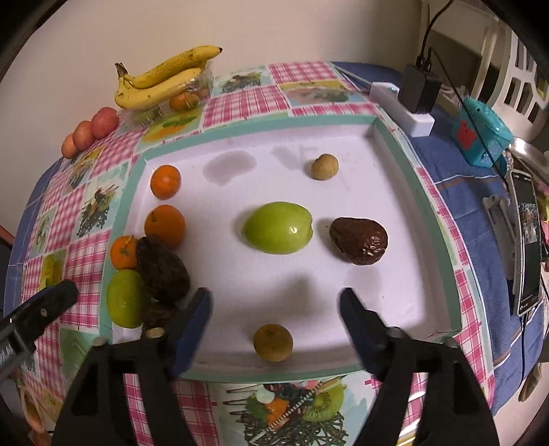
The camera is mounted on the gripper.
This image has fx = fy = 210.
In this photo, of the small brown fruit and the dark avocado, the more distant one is the small brown fruit.
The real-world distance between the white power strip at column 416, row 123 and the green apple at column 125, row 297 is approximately 36.8 cm.
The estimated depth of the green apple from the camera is 12.9 cm.
